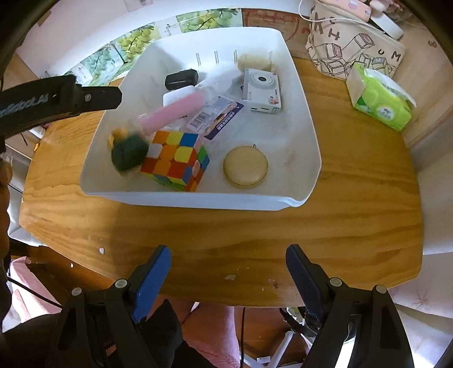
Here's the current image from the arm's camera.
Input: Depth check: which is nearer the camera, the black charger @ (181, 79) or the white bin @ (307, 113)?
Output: the white bin
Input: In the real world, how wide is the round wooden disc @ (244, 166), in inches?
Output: 2.1 in
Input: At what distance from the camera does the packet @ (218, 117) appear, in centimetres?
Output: 20.3 cm
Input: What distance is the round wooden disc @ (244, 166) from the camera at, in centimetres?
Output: 20.3 cm
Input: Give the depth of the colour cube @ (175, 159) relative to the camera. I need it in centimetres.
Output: 16.9 cm
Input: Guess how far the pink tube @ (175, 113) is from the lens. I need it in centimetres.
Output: 18.8 cm
